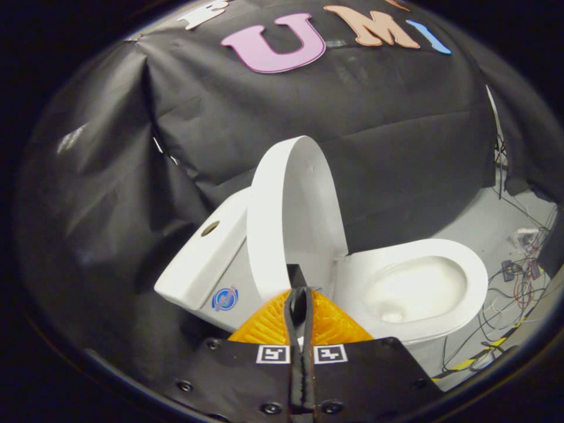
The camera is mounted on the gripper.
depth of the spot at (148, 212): 15.2 inches
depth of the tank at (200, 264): 10.1 inches
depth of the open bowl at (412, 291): 16.8 inches
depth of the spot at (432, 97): 16.6 inches
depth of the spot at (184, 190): 22.1 inches
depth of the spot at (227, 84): 18.0 inches
